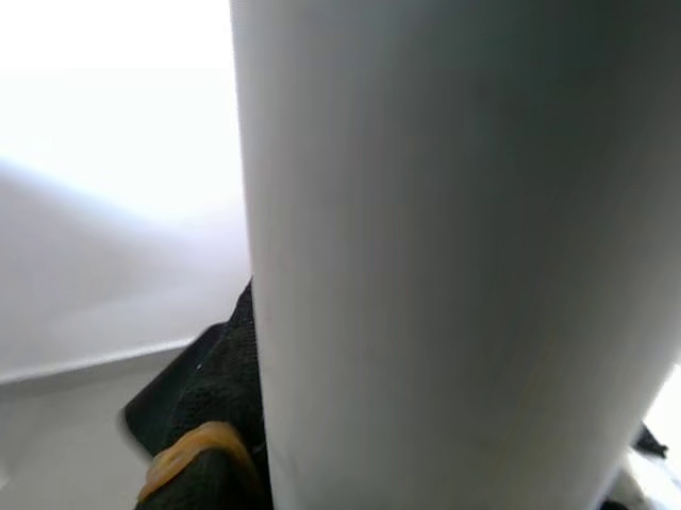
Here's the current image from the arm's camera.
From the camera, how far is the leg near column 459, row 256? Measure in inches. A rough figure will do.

It's about 2 in away.

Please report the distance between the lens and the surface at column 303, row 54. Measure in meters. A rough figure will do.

The depth is 0.05 m.

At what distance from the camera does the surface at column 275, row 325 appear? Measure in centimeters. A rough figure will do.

It's roughly 6 cm from the lens.

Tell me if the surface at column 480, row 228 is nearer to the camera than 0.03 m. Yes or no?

no

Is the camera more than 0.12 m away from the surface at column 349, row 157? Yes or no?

no

